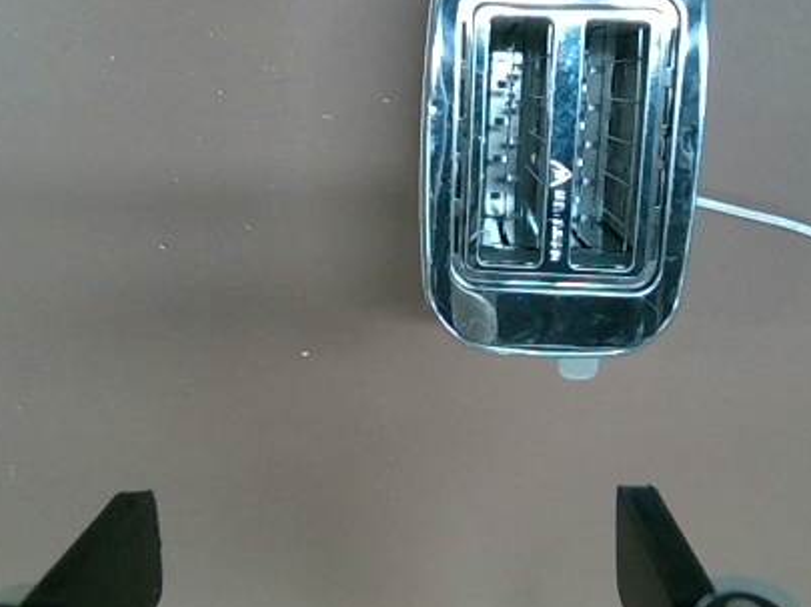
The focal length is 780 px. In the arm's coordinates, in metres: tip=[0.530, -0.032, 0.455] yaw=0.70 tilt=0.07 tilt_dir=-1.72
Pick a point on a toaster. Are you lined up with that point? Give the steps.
Toaster: at (565, 41)
Spot straight below the gripper: (440, 246)
Gap right in the image ~ 0.068 m
Gap up in the image ~ 0.112 m
Image right, in the arm's axes = (cos(yaw), sin(yaw)) = (cos(0.70), sin(0.70)) = (0.765, 0.644)
Image up, in the arm's axes = (-sin(yaw), cos(yaw)) = (-0.644, 0.765)
Move = gap right * image right + gap up * image up = 0.068 * (0.765, 0.644) + 0.112 * (-0.644, 0.765) = (-0.020, 0.129) m
Target = tip + move = (0.530, -0.032) + (-0.020, 0.129) = (0.510, 0.097) m
Length of the move = sqrt((-0.020)**2 + 0.129**2) = 0.131 m
Lined up (within 0.02 m)? 0.131 >= 0.02, so no
